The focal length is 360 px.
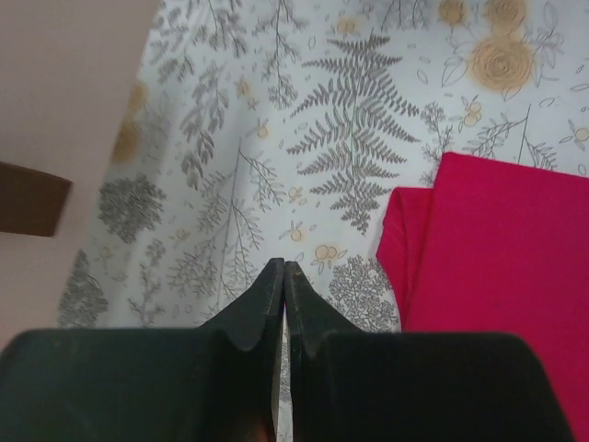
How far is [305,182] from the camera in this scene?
0.287m

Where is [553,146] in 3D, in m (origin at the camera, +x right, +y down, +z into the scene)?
(0.195, -0.057, 0.260)

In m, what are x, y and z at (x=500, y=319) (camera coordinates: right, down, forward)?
(0.144, 0.065, 0.242)

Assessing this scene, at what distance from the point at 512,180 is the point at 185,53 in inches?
10.98

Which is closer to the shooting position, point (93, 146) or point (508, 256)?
point (93, 146)

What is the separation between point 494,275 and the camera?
245mm

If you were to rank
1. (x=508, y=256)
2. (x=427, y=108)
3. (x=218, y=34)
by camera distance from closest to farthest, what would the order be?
(x=508, y=256) < (x=427, y=108) < (x=218, y=34)

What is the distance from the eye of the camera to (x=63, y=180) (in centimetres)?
12.2

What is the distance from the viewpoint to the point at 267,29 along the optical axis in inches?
11.80

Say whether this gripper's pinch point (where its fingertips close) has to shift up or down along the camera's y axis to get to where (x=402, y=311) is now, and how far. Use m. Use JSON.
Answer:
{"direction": "down", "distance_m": 0.045}

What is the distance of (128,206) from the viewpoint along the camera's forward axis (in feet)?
1.016

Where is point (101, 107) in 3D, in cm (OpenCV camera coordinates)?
(-7.1, -4.5, 13.8)

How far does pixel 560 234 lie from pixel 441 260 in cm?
8.1

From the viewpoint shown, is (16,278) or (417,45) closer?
(16,278)

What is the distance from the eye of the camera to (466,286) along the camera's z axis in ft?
0.808

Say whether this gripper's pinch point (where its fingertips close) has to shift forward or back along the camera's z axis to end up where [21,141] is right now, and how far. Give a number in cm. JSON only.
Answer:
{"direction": "back", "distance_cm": 4.0}

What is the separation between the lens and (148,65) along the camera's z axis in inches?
12.39

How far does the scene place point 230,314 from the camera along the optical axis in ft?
0.290

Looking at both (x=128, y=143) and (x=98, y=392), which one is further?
(x=128, y=143)

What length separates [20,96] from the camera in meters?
0.105

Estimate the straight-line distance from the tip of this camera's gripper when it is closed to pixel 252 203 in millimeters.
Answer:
150

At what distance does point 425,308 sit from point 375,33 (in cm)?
21.5

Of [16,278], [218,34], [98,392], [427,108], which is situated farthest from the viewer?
[218,34]

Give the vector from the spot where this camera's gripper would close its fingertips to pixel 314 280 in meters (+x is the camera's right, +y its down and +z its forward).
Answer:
(0.022, 0.026, 0.132)

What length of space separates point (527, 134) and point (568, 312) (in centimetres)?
12.8

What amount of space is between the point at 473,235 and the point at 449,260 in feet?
0.080

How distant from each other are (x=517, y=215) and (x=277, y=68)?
0.213 meters
